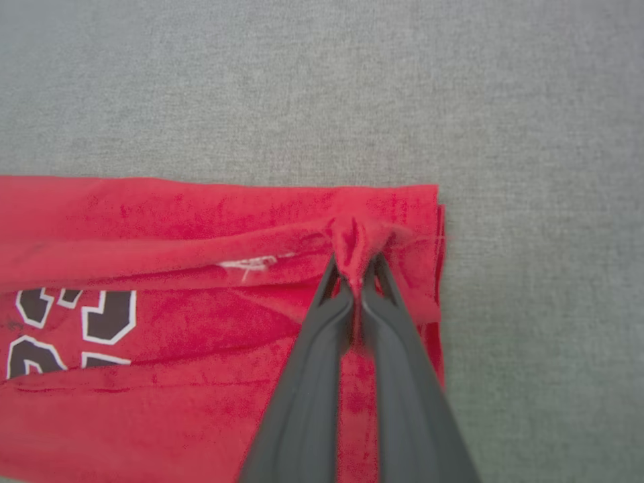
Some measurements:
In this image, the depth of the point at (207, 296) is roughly 0.157m.
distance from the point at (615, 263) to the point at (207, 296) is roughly 0.175m
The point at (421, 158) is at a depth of 0.149m.
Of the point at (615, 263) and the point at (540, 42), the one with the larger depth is the point at (540, 42).
